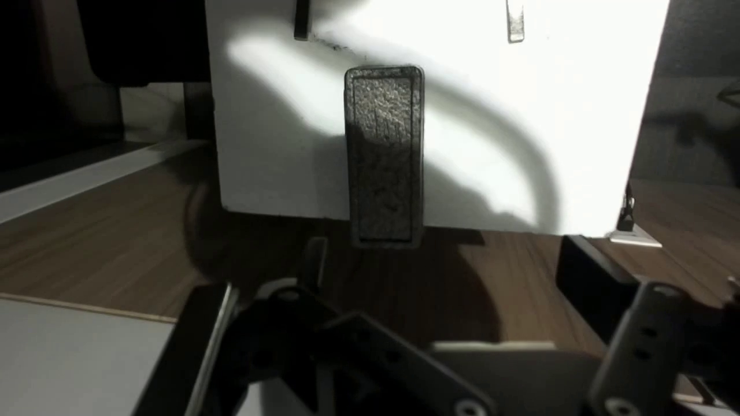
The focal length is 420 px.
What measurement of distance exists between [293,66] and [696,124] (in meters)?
1.225

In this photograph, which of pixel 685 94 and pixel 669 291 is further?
pixel 685 94

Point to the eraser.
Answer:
[384,156]

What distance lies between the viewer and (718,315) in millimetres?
112

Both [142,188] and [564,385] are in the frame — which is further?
[142,188]

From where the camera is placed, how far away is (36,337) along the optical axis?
16.61 inches

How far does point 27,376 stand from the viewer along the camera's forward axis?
0.373m

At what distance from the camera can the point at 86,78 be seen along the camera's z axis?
4.324ft

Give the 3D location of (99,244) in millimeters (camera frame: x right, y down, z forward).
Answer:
(-398, 53, 627)

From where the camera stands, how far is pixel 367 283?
21.92 inches

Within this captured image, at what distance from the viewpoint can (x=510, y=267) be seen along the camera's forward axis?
2.053 ft

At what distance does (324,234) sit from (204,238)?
0.610 feet

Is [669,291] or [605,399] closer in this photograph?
[605,399]

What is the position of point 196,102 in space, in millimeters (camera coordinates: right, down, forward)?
(-538, -330, 1319)

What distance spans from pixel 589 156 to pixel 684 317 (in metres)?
0.211

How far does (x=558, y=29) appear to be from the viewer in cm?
27.2

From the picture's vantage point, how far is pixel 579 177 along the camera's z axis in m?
0.298

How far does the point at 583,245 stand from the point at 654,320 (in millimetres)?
52
